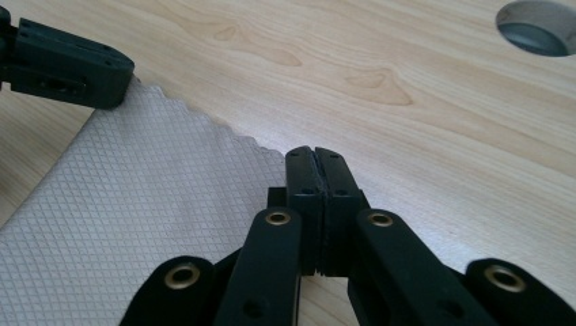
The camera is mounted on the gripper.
Prompt: The cloth at (136,204) — depth in cm?
Response: That's 13.4 cm.

Prompt: The point at (485,18) vs the point at (573,174), which is nearer the lens?
Response: The point at (573,174) is the nearer one.

Prompt: For this photo, is the point at (284,128) or the point at (279,170) closer to the camera?
Response: The point at (279,170) is nearer.

Prompt: The point at (243,139) or the point at (173,300), farther from camera?
Response: It's the point at (243,139).

